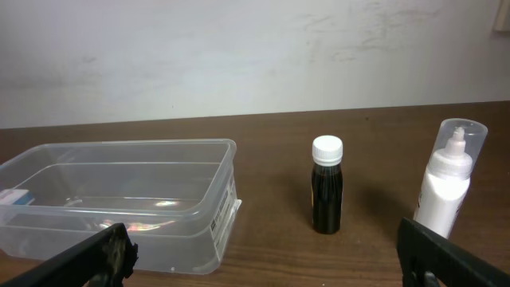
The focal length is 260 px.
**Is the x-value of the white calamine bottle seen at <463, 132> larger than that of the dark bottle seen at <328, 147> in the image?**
yes

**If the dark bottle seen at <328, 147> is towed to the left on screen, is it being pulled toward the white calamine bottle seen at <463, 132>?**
no

